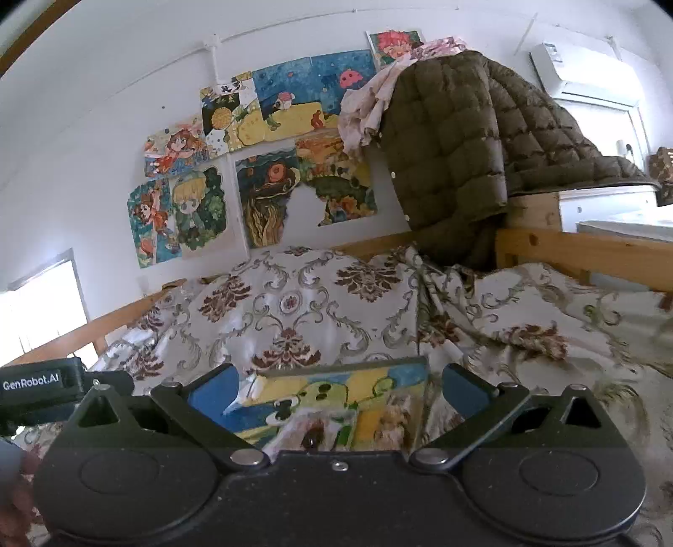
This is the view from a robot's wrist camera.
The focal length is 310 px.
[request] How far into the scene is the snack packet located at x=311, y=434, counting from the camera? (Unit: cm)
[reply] 40.0 cm.
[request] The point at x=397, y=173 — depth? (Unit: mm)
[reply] 899 mm.
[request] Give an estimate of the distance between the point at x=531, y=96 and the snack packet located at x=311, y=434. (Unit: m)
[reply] 0.982 m.
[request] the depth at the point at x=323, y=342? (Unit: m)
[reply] 0.675 m.
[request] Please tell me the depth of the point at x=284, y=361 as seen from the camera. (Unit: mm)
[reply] 650 mm.
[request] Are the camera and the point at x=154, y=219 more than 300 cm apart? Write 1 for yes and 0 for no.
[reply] 0
